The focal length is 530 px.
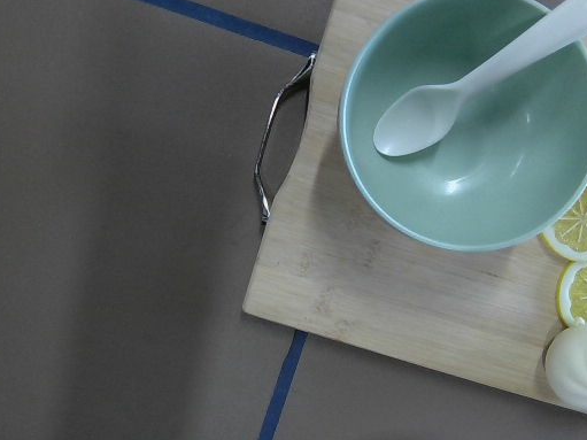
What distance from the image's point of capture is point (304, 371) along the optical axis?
1.183ft

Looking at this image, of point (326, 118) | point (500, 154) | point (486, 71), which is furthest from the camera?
point (326, 118)

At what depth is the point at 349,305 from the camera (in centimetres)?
35.0

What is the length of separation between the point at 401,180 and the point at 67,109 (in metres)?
0.221

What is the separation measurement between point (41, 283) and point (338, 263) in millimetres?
198

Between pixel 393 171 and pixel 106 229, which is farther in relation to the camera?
pixel 106 229

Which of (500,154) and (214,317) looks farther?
(214,317)

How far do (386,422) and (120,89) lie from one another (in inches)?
11.29

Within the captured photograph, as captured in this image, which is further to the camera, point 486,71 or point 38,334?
point 38,334

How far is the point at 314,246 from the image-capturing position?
0.348m

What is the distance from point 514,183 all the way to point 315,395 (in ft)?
0.625

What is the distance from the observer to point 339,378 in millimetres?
360

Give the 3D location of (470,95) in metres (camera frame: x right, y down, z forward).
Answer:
(0.097, -0.068, 0.291)

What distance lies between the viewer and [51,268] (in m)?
0.360

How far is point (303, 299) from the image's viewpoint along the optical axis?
0.350m

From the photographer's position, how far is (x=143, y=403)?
0.362 m

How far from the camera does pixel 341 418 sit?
0.362 m

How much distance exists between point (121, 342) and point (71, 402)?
0.053 m

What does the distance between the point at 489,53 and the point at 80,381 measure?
1.096ft

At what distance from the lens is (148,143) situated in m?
0.356

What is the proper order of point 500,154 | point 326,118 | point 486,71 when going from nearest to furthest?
1. point 486,71
2. point 500,154
3. point 326,118

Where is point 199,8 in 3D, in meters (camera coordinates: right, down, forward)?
(-0.061, -0.137, 0.352)

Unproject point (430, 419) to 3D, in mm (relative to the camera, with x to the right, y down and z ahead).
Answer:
(95, 139, 361)
